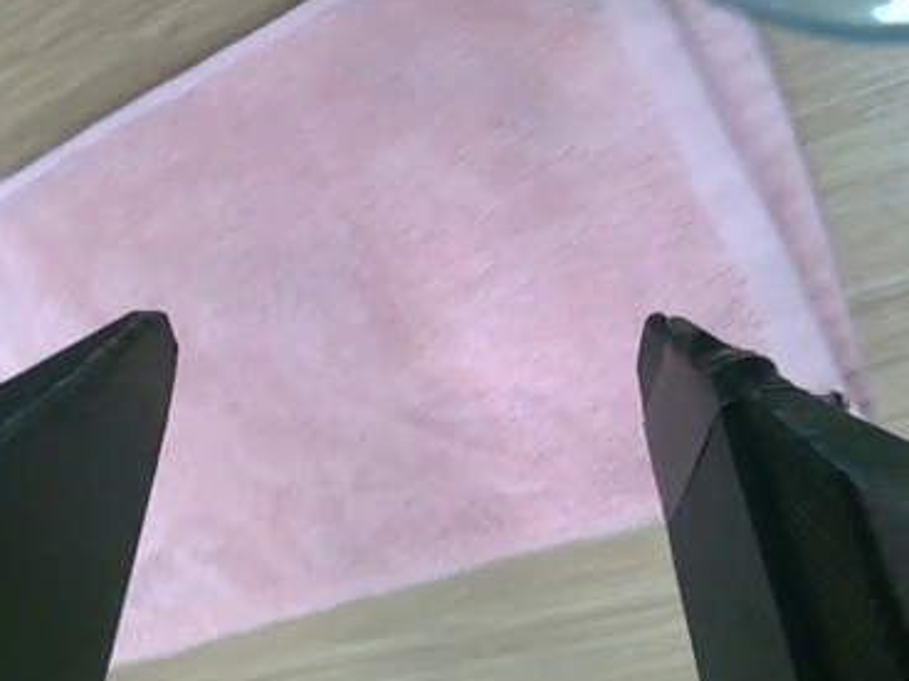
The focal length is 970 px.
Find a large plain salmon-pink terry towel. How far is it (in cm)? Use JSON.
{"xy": [406, 218], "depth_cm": 29.0}
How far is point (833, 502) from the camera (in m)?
0.083
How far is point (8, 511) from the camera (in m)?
0.091
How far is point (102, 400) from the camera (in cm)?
11.7
